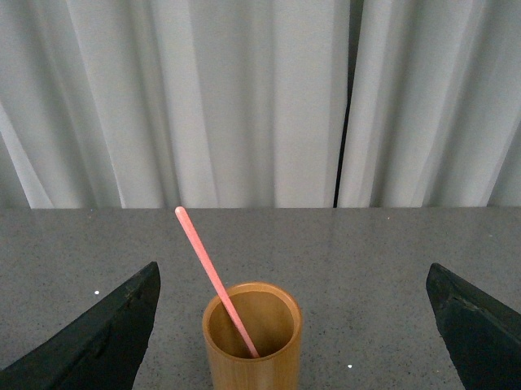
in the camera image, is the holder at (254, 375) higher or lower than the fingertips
lower

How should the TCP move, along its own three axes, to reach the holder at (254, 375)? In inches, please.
left: 0.5, down: 6.5, forward: 2.6

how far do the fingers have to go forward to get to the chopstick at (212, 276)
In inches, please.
5.2

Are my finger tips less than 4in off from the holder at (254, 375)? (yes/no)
no

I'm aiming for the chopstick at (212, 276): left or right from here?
left

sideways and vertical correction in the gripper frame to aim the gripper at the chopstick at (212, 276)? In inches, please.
left: 1.9, down: 5.0

